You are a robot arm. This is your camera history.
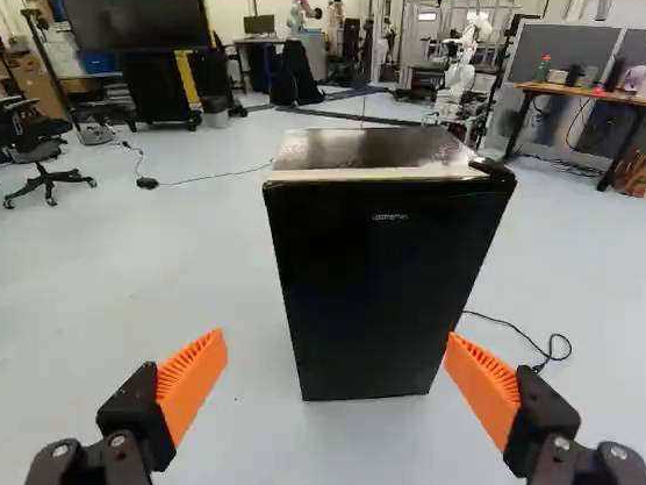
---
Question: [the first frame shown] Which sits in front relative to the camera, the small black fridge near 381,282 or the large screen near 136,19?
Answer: small black fridge

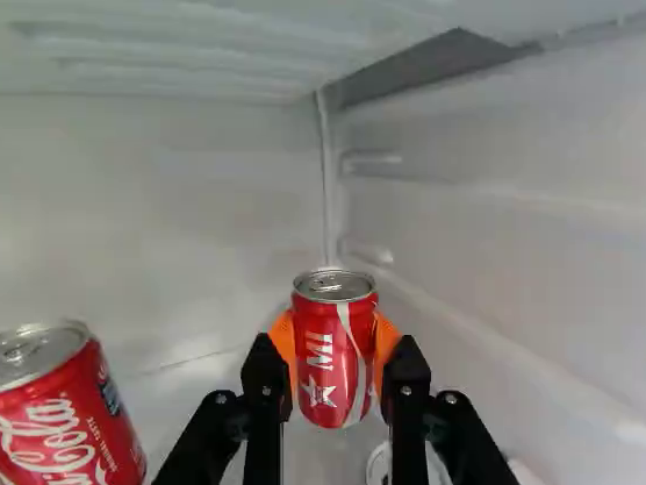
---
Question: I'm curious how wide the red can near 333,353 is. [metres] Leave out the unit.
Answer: 0.04

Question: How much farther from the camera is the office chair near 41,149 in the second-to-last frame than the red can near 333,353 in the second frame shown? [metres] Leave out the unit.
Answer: 1.94

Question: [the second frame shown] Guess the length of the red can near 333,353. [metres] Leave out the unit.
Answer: 0.08

